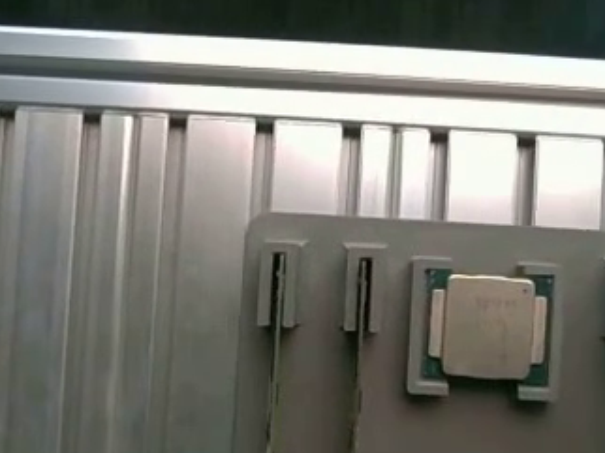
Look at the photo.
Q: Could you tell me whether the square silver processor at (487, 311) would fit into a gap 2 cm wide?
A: no
